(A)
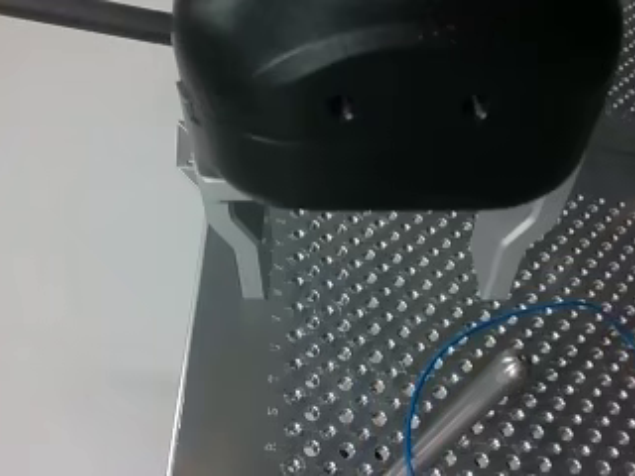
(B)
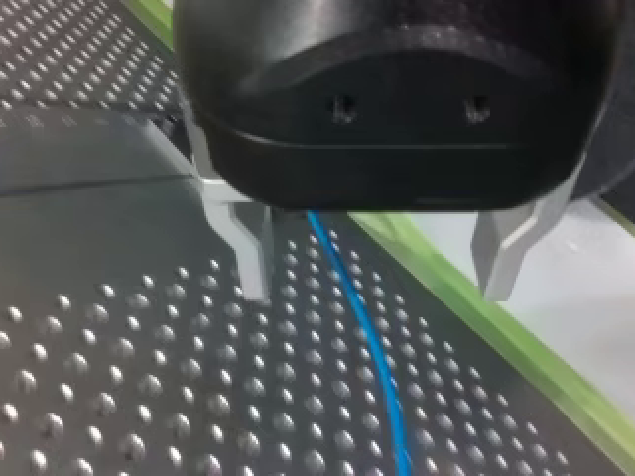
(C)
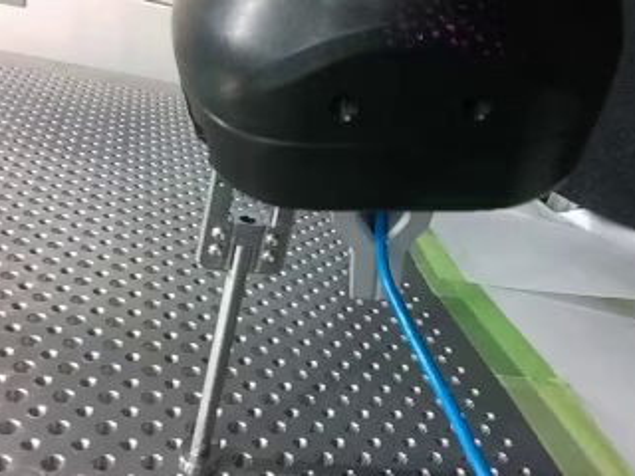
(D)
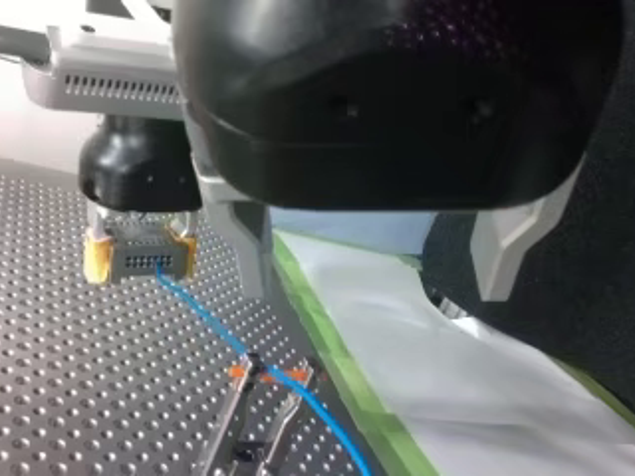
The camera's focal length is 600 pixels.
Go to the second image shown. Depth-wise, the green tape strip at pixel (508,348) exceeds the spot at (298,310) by 7.2 cm.
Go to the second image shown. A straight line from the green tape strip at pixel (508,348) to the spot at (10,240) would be 29.0 cm long.
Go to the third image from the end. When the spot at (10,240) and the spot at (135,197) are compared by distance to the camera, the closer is the spot at (10,240).
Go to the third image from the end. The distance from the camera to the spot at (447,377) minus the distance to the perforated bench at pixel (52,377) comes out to 10.6 cm.
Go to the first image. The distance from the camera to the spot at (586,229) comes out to 48.6 cm.
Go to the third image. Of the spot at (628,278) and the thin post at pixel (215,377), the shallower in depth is the thin post at pixel (215,377).
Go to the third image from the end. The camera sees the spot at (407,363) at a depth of 32.0 cm.
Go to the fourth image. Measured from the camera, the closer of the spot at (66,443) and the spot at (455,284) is the spot at (66,443).
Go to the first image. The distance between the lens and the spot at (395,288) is 40.8 cm.
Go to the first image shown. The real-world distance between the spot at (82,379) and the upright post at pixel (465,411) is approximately 23.7 cm.
